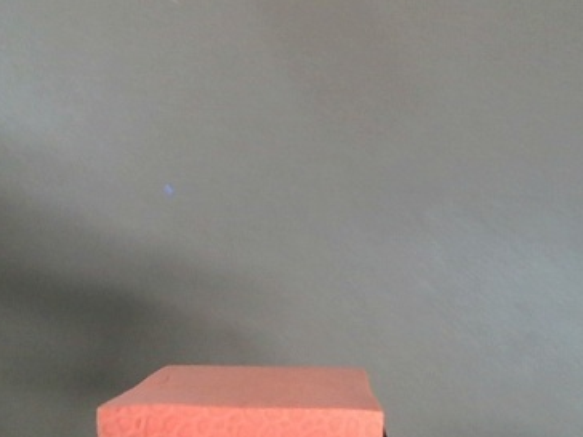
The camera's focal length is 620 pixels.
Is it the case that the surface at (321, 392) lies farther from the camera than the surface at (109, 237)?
nope
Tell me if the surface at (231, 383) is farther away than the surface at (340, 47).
nope
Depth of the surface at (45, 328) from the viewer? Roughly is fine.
38 centimetres
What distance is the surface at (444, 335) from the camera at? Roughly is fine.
37 centimetres
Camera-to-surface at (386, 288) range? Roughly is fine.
37 centimetres
